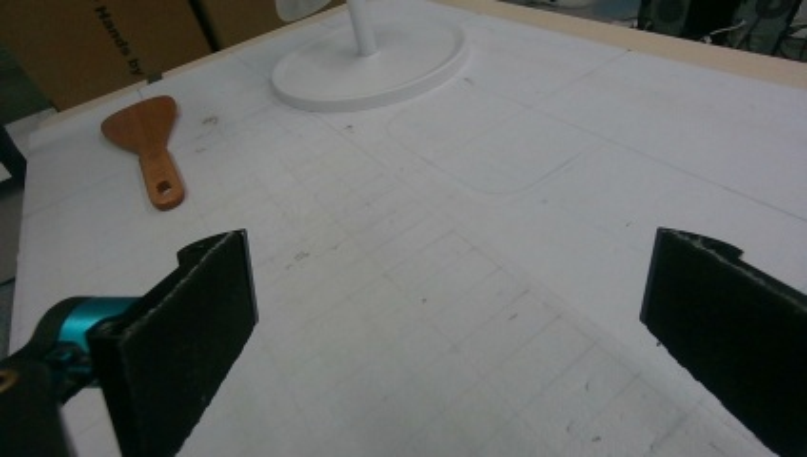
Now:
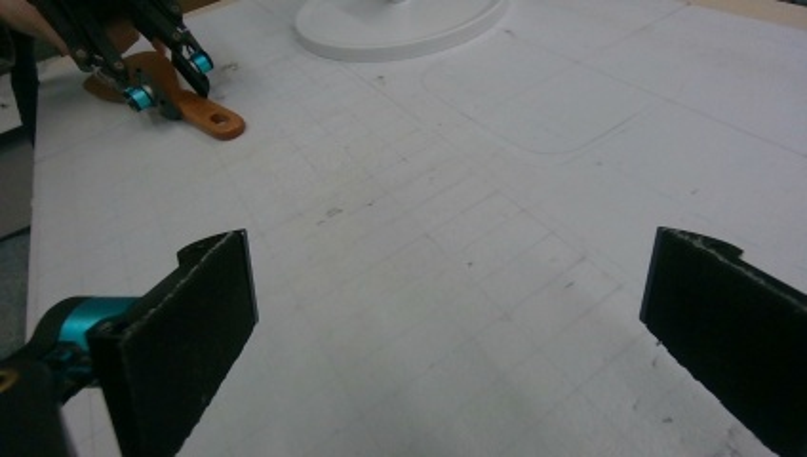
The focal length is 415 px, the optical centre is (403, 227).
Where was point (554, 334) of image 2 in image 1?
[498, 363]
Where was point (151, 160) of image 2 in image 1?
[133, 212]
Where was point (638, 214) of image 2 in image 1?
[577, 247]
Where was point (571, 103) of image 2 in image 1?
[522, 146]
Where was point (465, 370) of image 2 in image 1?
[416, 401]
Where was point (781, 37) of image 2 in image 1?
[706, 80]
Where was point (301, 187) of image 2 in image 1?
[272, 233]
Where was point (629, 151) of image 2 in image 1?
[571, 188]
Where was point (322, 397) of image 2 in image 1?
[284, 432]
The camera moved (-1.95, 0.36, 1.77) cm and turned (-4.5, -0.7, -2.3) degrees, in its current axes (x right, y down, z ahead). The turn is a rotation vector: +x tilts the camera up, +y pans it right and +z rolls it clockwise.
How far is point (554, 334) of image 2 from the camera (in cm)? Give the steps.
Match in image 1: (498, 363)
Lens distortion: small
Corrected for the turn = (498, 363) rotated by (4.5, 0.7, 2.3) degrees = (496, 332)
Disparity in x = 496 - 554 = -58 px
Pixels from centre = 496 - 403 = 93 px
Depth = (focal length * move right - pixels from centre * move ahead) / disparity = (415 * (-1.95) - 93 * 1.77) / (-58) = (-809.25 - 164.61) / (-58) = -973.86 / (-58) = 16.8 cm
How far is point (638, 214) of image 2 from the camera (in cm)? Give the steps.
Match in image 1: (577, 247)
Lens distortion: small
Corrected for the turn = (577, 247) rotated by (4.5, 0.7, 2.3) degrees = (582, 222)
Disparity in x = 582 - 638 = -56 px
Pixels from centre = 582 - 403 = 179 px
Depth = (focal length * move right - pixels from centre * move ahead) / disparity = (415 * (-1.95) - 179 * 1.77) / (-56) = (-809.25 - 316.83) / (-56) = -1126.08 / (-56) = 20.1 cm
